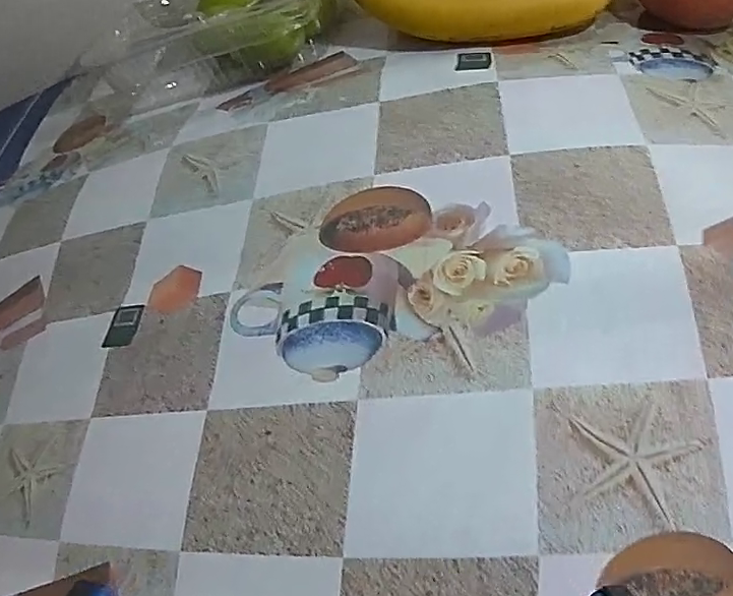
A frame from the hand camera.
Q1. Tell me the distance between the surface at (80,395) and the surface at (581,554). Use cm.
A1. 23.9 cm

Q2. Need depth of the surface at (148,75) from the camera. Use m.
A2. 0.421 m

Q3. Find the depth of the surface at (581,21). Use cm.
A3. 33.8 cm

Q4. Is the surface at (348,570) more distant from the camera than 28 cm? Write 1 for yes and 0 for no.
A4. 0

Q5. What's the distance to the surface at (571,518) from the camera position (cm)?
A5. 18.8 cm

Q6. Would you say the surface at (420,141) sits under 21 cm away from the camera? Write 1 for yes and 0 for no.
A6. 0

